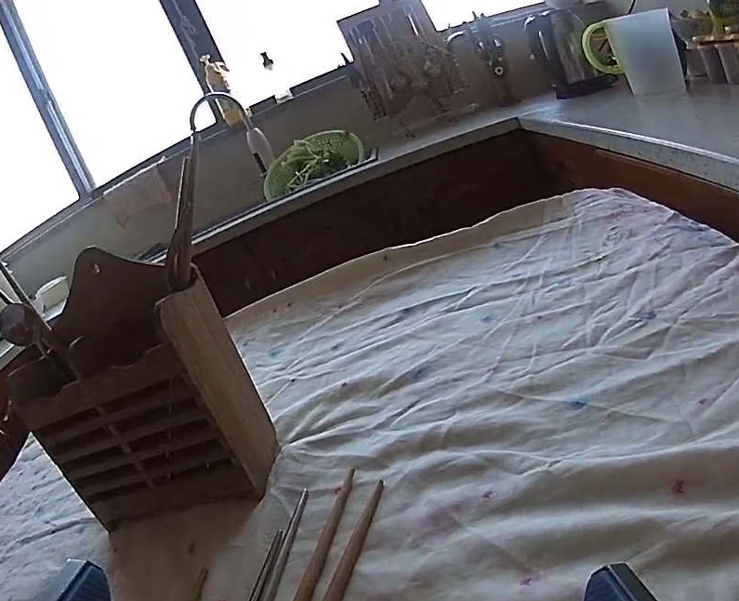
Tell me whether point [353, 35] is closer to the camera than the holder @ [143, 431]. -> no
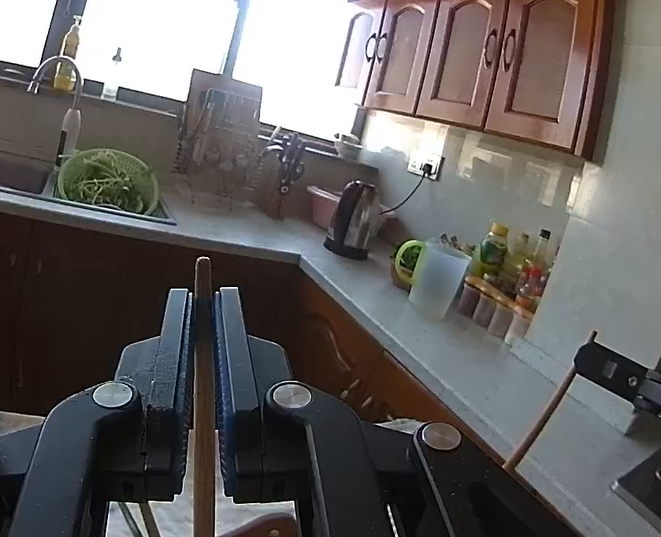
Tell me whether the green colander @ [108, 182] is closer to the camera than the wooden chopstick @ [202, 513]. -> no
